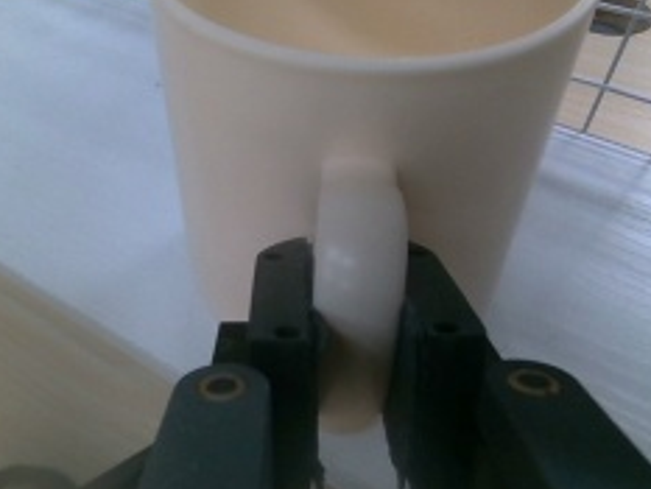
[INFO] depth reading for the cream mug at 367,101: 8.6 cm
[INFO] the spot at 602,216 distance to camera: 19.7 cm
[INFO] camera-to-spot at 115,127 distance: 22.0 cm
